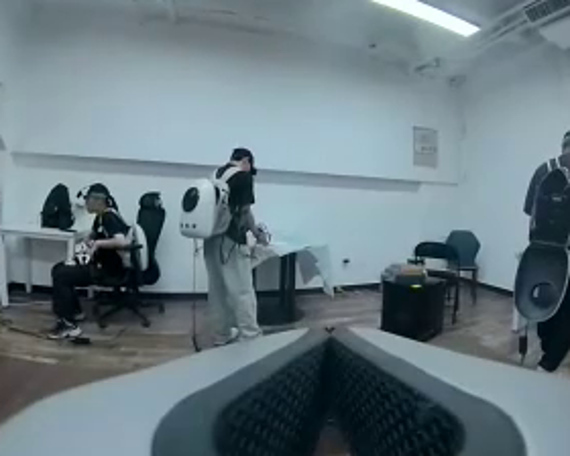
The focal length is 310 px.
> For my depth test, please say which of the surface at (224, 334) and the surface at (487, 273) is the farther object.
surface at (487, 273)
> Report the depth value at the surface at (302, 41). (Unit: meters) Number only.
3.66
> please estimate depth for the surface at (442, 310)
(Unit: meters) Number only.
2.76
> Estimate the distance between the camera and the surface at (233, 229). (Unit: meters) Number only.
2.31
